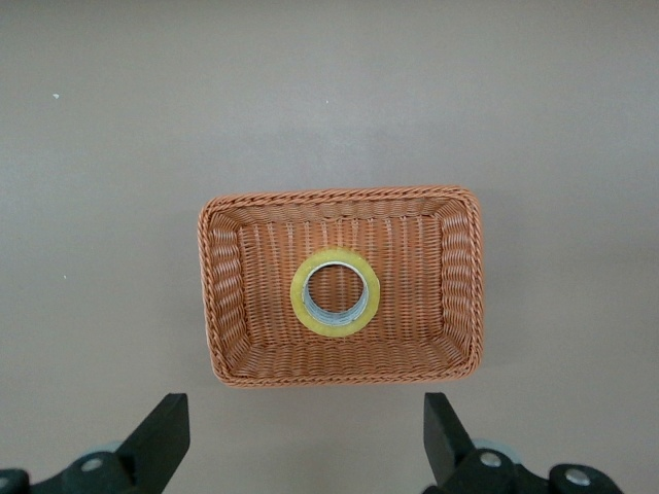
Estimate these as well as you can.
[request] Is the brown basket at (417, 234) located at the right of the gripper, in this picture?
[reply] yes
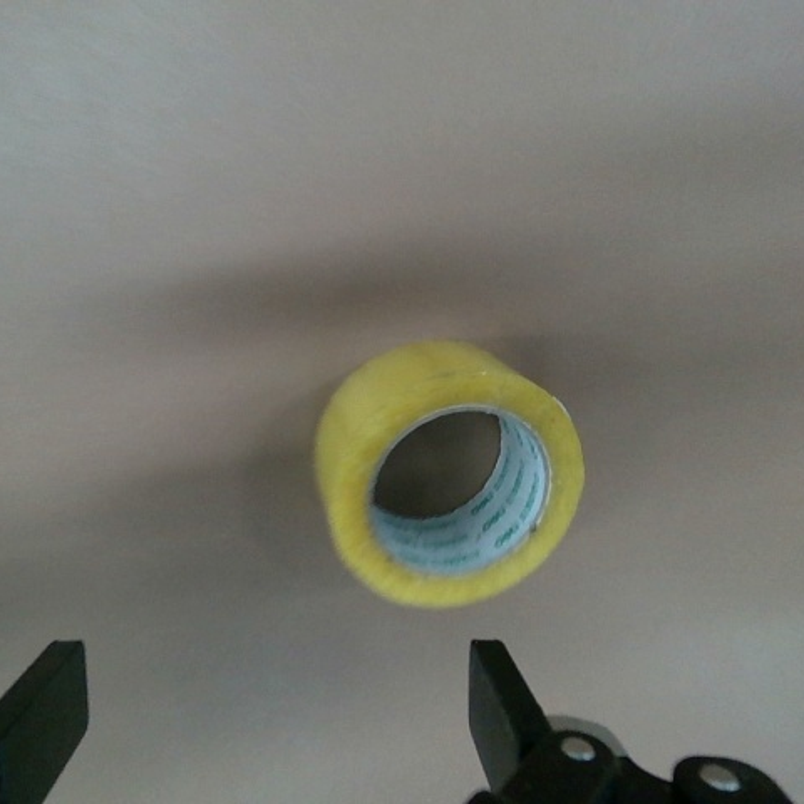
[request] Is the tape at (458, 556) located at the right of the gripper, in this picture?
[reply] yes
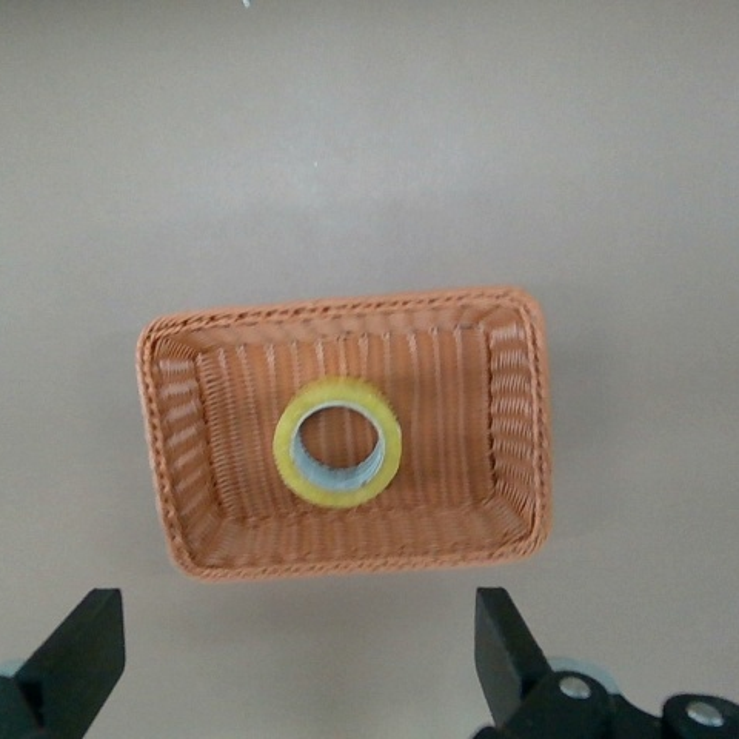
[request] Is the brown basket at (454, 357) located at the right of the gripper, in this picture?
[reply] yes
